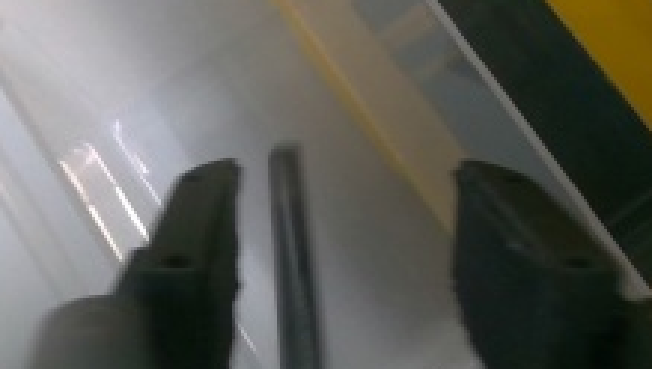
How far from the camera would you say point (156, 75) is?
20.5 cm.

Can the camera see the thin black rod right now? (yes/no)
Yes.

